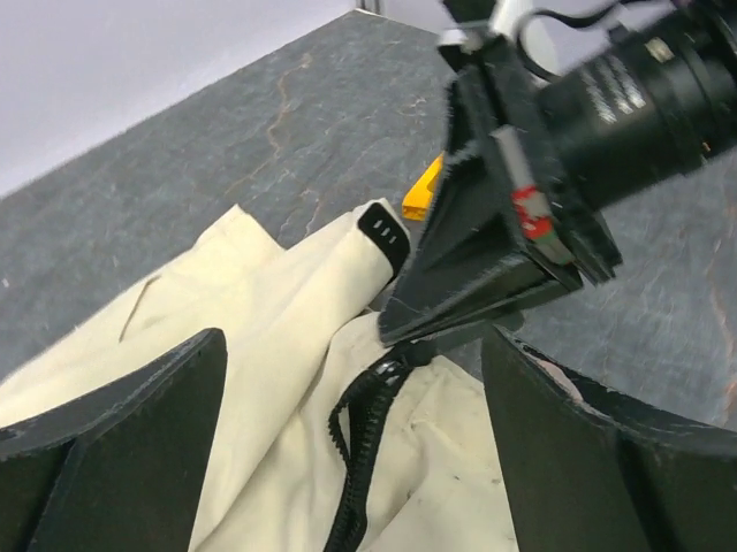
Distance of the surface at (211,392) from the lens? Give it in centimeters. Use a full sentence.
Measured from the camera, the surface at (211,392) is 13.0 cm away.
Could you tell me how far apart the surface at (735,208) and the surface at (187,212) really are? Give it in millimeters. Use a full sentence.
The distance of the surface at (735,208) from the surface at (187,212) is about 458 mm.
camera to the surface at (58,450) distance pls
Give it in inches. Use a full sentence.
The camera is separated from the surface at (58,450) by 2.5 in.
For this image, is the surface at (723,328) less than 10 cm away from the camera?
nope
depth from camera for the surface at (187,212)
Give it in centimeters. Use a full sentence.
Looking through the camera, the surface at (187,212) is about 44.9 cm away.
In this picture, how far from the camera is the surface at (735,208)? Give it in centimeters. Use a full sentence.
In camera coordinates, the surface at (735,208) has a depth of 39.5 cm.
